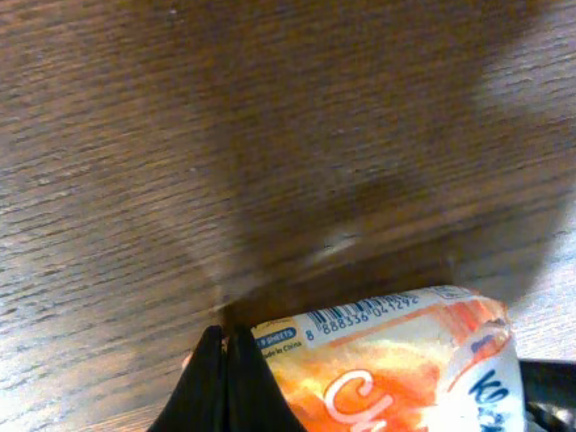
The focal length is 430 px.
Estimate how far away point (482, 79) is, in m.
0.09
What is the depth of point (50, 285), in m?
0.09
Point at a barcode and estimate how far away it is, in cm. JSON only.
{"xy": [332, 319], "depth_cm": 9.9}
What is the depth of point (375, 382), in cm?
9.2
